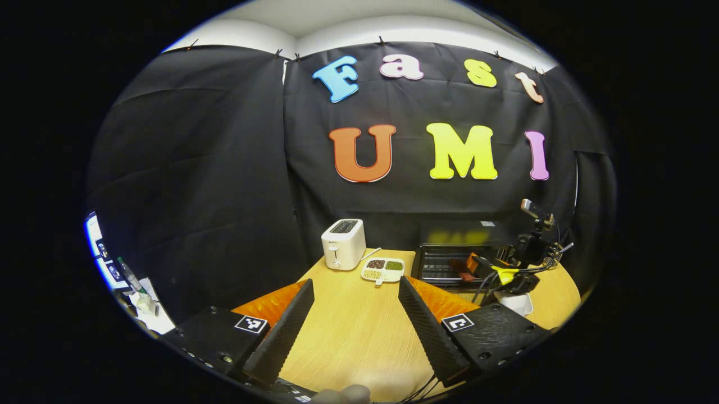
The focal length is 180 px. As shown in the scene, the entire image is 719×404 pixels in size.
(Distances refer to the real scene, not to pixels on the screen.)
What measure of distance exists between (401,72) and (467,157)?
58.3 centimetres

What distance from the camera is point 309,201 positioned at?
2.842 feet

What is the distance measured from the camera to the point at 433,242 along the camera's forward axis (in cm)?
43.2

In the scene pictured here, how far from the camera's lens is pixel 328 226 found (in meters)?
0.878

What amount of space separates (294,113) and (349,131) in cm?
30.2

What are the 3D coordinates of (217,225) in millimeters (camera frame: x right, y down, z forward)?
(-541, 87, 527)

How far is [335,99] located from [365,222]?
71.4 cm

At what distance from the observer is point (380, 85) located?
691mm

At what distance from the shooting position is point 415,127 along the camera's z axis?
2.314 feet

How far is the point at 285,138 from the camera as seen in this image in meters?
0.775

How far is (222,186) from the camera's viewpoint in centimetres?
54.5

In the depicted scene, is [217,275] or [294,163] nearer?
[217,275]

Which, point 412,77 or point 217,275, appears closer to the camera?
point 217,275

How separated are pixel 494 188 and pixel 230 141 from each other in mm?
1155

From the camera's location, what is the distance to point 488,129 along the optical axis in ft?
1.986

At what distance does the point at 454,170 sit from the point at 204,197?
3.363 feet

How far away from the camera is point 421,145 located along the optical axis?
2.344 feet

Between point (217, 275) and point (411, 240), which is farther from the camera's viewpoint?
point (411, 240)

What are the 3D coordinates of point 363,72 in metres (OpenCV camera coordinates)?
(0.027, -0.779, 0.685)

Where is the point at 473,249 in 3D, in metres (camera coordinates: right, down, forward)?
(0.296, 0.130, 0.380)

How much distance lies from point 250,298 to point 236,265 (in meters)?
0.205
